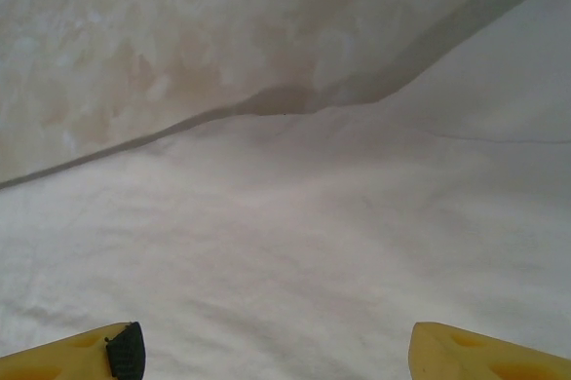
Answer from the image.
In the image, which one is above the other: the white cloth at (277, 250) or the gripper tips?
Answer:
The white cloth at (277, 250).
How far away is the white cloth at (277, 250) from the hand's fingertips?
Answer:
9.3cm.
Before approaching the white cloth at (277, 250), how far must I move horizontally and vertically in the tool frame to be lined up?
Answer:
0.1cm to the right and 3.2cm down.
